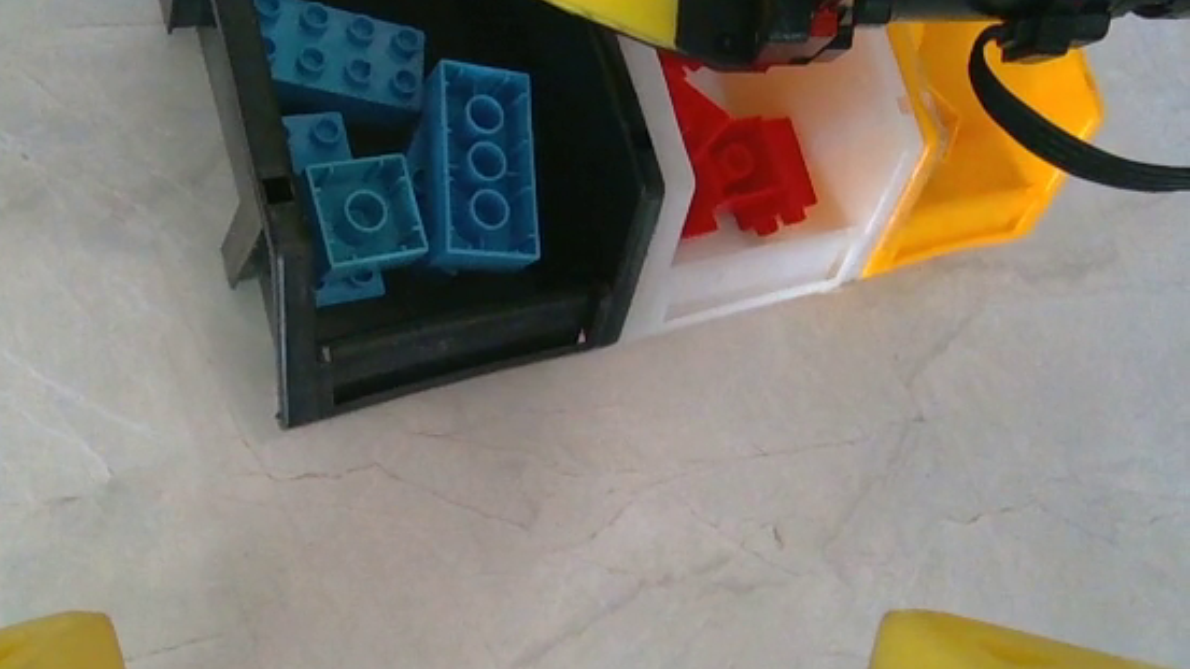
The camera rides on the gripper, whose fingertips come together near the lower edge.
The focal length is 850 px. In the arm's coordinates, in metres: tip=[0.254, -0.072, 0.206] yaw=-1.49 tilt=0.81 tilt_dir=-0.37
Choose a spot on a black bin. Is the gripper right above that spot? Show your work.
Black bin: at (459, 351)
Where the gripper would land: (235, 591)
Gap right in the image ≈ 0.058 m
Gap up in the image ≈ 0.073 m
Image right, in the arm's axes = (cos(yaw), sin(yaw)) = (cos(-1.49), sin(-1.49)) = (0.081, -0.997)
Image up, in the arm's axes = (-sin(yaw), cos(yaw)) = (0.997, 0.081)
Move = gap right × image right + gap up × image up = 0.058 × (0.081, -0.997) + 0.073 × (0.997, 0.081) = (0.077, -0.052) m
Goal = tip + move = (0.254, -0.072) + (0.077, -0.052) = (0.331, -0.124) m
Length of the move = √(0.077² + (-0.052)²) = 0.093 m
Lined up (within 0.02 m)? 0.093 ≥ 0.02, so no
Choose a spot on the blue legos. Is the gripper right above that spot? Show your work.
Blue legos: at (472, 162)
Where the gripper would land: (235, 591)
Gap right in the image ≈ 0.059 m
Gap up in the image ≈ 0.135 m
Image right, in the arm's axes = (cos(yaw), sin(yaw)) = (cos(-1.49), sin(-1.49)) = (0.081, -0.997)
Image up, in the arm's axes = (-sin(yaw), cos(yaw)) = (0.997, 0.081)
Move = gap right × image right + gap up × image up = 0.059 × (0.081, -0.997) + 0.135 × (0.997, 0.081) = (0.139, -0.048) m
Goal = tip + move = (0.254, -0.072) + (0.139, -0.048) = (0.393, -0.120) m
Length of the move = √(0.139² + (-0.048)²) = 0.147 m
Lined up (within 0.02 m)? 0.147 ≥ 0.02, so no
